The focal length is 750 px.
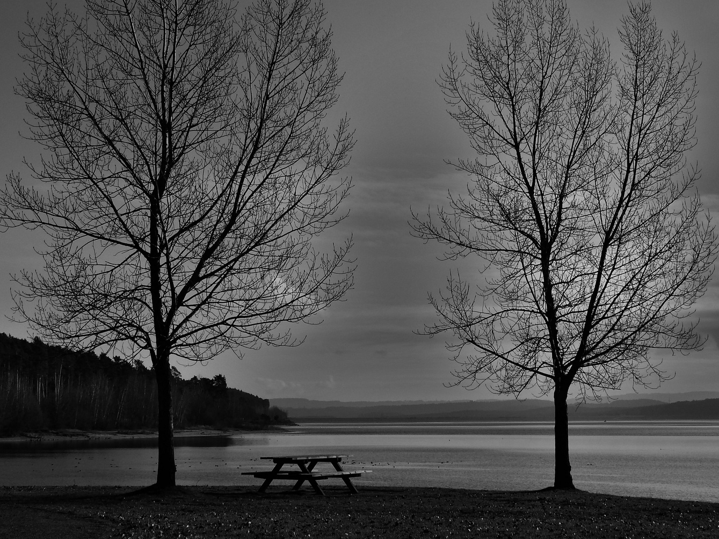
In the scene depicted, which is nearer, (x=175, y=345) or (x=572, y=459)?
(x=175, y=345)

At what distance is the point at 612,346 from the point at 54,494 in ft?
51.2

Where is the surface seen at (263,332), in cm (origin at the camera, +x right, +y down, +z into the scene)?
(-249, 164, 1979)

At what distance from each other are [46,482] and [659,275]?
27.2m

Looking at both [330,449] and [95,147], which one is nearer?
[95,147]

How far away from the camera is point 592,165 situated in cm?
2168

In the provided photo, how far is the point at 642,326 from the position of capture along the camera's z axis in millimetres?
20728

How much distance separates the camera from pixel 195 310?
19663 mm

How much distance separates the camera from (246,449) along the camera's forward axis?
259 ft

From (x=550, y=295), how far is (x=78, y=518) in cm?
1339

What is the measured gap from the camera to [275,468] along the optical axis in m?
21.3

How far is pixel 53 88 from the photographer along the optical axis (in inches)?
784

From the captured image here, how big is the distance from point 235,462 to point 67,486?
29.3m

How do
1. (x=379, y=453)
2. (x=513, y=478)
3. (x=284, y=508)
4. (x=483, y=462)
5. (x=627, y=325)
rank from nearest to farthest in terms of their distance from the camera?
(x=284, y=508) < (x=627, y=325) < (x=513, y=478) < (x=483, y=462) < (x=379, y=453)

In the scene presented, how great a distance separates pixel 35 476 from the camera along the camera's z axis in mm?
38304

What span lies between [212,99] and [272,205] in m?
3.34

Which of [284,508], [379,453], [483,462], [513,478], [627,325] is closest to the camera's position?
[284,508]

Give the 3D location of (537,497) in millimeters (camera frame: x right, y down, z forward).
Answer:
(4467, 5721, 18681)

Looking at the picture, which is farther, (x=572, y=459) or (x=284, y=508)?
(x=572, y=459)

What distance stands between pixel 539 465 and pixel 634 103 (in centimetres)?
3362

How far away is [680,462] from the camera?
5281 cm

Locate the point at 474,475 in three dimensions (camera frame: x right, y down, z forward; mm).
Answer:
(5990, 10741, 38992)

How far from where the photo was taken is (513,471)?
141 feet
